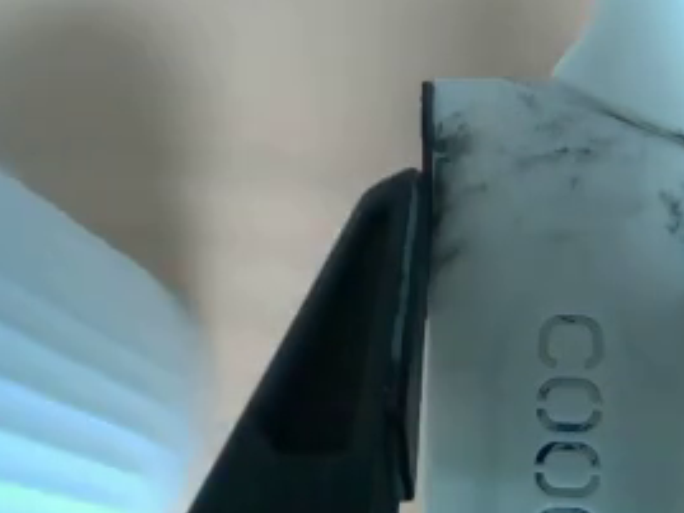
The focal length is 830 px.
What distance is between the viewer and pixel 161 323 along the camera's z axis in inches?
14.22

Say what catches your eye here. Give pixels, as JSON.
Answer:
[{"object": "knife blade", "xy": [575, 382]}]

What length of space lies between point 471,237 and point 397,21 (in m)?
0.394

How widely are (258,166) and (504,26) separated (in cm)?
16.6

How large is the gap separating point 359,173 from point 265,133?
61 mm

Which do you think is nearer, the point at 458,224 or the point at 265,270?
the point at 458,224

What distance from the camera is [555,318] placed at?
121mm

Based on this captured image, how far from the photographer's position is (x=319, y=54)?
0.493 meters

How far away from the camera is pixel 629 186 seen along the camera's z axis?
122mm

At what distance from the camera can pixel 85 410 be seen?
0.300m

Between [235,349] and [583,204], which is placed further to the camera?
[235,349]

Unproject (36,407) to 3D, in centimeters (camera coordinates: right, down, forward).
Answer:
(-9.0, 4.6, 27.7)

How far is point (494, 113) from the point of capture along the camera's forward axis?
0.128 meters

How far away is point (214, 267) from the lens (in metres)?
0.450

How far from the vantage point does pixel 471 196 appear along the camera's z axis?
12.8 centimetres

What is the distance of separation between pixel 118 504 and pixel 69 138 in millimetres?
235

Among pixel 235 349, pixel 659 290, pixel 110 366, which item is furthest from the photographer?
pixel 235 349

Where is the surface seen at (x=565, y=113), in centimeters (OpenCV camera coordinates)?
(3.5, -2.2, 12.5)
